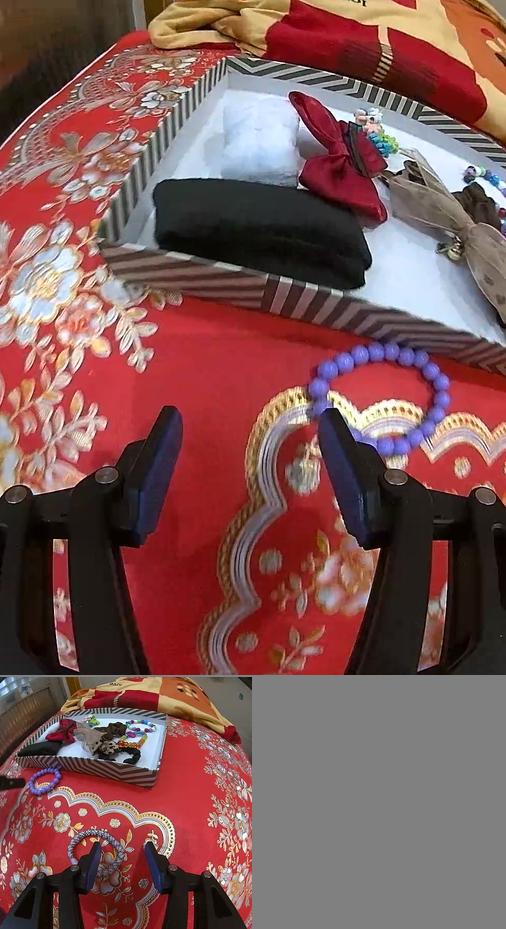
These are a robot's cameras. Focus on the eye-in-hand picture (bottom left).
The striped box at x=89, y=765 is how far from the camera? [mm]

149 millimeters

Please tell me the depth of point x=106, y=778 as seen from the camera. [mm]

169 millimeters

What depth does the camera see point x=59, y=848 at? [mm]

124 millimeters

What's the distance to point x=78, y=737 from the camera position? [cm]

21.5 centimeters

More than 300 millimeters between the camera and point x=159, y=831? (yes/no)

No

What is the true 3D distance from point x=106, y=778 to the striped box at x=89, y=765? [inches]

1.3 inches

